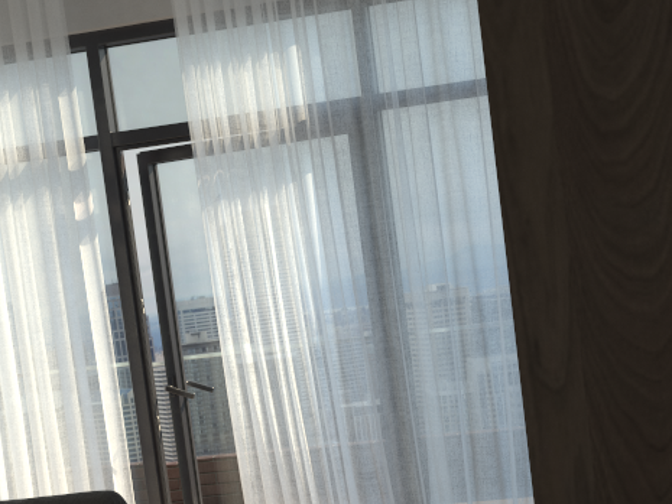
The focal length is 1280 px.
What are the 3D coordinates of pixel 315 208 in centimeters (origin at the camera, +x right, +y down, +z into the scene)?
(-8, -18, 539)

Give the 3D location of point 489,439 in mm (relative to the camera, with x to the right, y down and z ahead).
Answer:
(616, 755, 5096)

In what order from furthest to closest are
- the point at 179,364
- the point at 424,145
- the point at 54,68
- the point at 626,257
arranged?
the point at 179,364, the point at 54,68, the point at 424,145, the point at 626,257

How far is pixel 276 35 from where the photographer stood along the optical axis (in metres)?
5.24

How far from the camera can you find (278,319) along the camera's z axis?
5.21 metres

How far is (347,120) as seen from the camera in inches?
206

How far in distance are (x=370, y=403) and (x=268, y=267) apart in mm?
711

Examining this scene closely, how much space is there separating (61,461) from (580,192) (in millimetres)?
5067

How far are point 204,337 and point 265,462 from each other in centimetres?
96

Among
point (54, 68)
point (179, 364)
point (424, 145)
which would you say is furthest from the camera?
point (179, 364)

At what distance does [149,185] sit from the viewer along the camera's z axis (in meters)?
5.88

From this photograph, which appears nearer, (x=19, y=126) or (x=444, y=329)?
(x=444, y=329)

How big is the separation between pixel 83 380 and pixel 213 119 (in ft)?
4.08

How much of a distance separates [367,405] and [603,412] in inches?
180

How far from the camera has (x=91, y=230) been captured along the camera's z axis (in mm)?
5489

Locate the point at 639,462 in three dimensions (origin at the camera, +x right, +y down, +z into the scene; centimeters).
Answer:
(18, 13, 77)

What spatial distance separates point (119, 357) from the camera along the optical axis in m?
5.79

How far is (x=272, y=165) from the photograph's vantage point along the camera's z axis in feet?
17.5

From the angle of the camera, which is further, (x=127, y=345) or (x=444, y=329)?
(x=127, y=345)

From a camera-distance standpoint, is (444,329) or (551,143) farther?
(444,329)

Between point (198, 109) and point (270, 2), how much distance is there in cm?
52

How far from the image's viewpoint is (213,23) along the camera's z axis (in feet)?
17.5

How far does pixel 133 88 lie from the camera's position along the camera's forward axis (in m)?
5.74
